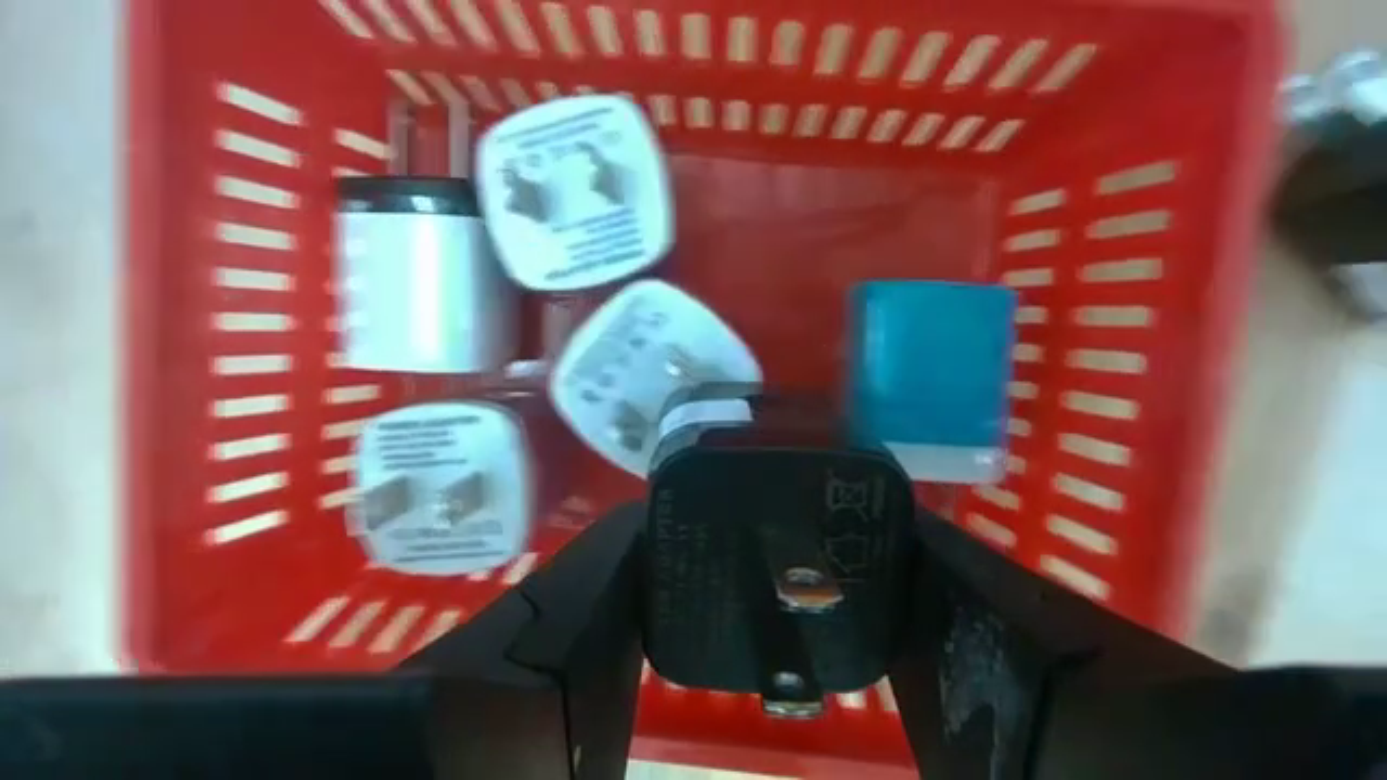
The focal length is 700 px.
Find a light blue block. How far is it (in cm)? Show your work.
Position in the image: (932, 326)
Edge pixels: (928, 479), (934, 282)
Size in the image = √((934 - 928)² + (479 - 282)²) = 197 px
True size ≈ 3.4 cm
Depth = focal length · true size / size in the image = 700 · 3.4 / 197 = 12.1 cm
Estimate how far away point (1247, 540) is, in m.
0.15
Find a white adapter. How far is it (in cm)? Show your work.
Position in the image: (571, 161)
Edge pixels: (545, 102), (605, 283)
Size in the image = √((605 - 545)² + (283 - 102)²) = 191 px
True size ≈ 3.0 cm
Depth = focal length · true size / size in the image = 700 · 3.0 / 191 = 11.0 cm
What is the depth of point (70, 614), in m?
0.17
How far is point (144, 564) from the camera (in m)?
0.10
